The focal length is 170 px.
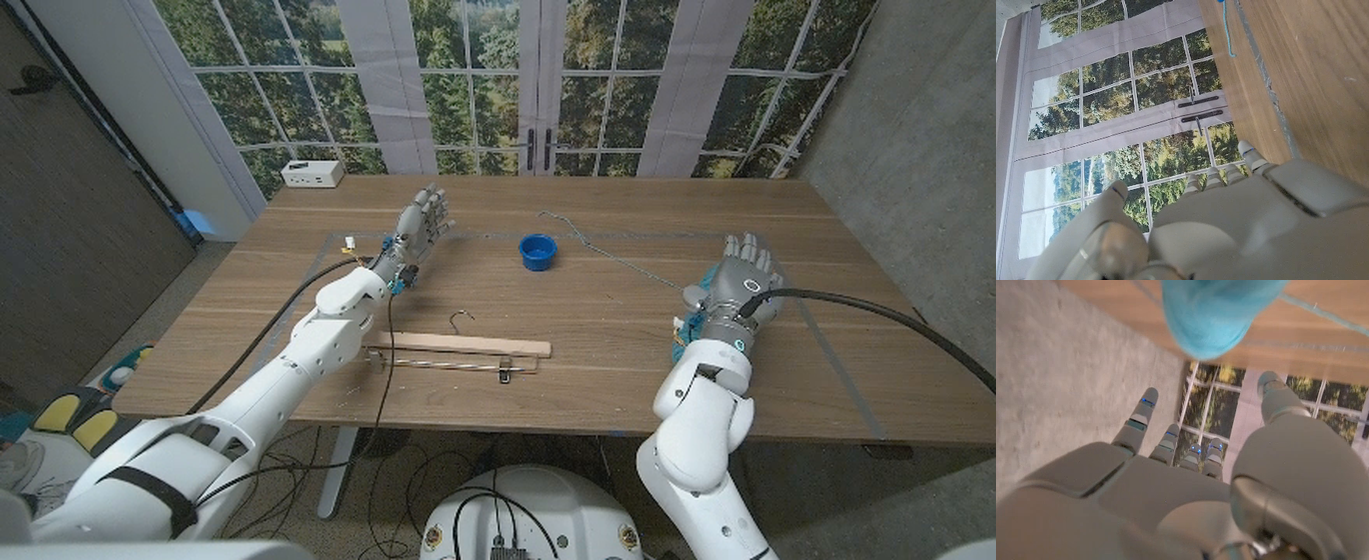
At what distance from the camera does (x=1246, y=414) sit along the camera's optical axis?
25.80 inches

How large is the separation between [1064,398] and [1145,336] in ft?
1.015

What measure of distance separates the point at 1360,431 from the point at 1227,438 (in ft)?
1.413

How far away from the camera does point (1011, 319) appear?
1.283 ft

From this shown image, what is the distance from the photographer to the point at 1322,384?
519mm

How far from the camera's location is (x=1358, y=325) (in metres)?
0.234

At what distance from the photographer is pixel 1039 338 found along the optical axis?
430mm

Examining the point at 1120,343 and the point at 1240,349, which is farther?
the point at 1120,343

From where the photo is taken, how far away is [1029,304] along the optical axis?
40.6cm

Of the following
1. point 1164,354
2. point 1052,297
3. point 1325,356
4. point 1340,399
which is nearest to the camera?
point 1325,356

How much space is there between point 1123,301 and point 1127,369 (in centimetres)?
22.6

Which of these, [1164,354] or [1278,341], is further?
[1164,354]

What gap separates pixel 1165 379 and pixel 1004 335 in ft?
1.550

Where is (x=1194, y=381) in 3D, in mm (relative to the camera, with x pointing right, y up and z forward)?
(60, 162, 793)

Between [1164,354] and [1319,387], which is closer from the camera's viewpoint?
[1319,387]

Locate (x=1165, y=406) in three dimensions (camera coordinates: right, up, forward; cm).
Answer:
(-7.1, 5.7, 81.9)

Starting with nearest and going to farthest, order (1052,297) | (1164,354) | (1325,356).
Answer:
(1325,356), (1052,297), (1164,354)

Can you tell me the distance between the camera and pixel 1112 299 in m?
0.422

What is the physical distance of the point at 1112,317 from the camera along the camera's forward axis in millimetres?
541

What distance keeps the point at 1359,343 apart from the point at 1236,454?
1.600ft

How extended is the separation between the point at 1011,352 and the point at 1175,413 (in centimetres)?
55.4

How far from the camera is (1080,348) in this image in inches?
19.55

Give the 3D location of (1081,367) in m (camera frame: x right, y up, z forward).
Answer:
(-0.263, 0.128, 0.508)
